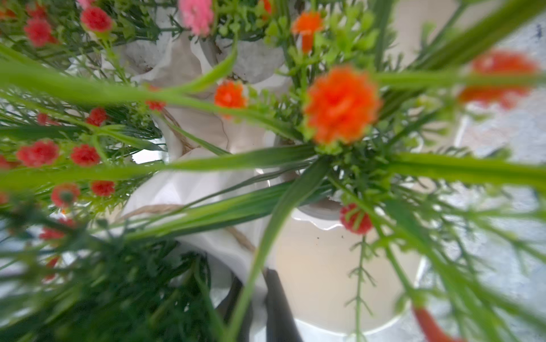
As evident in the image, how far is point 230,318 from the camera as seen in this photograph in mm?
70

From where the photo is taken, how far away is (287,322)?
6.2 cm

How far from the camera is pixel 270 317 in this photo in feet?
0.216

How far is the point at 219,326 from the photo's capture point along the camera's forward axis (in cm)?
6.4

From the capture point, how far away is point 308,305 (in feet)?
0.660

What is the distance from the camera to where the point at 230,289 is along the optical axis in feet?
0.259

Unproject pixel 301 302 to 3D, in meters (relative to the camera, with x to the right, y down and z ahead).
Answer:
(0.042, 0.130, 0.203)

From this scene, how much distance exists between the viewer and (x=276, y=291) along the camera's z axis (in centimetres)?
7.7

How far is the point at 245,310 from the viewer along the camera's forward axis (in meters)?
0.068

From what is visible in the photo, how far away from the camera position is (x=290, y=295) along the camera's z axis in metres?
0.205
